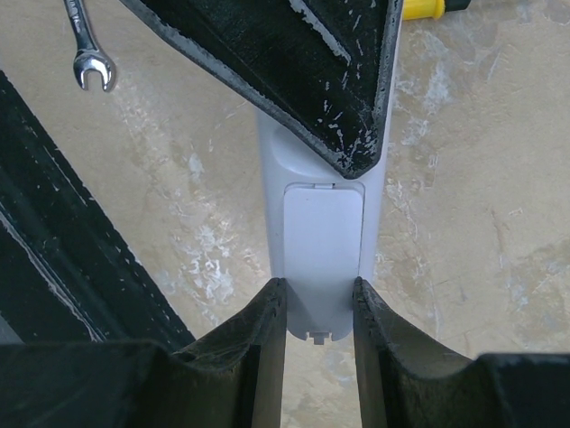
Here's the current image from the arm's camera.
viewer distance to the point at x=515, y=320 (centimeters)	27.9
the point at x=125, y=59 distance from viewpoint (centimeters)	26.3
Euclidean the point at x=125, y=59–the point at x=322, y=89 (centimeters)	20.7
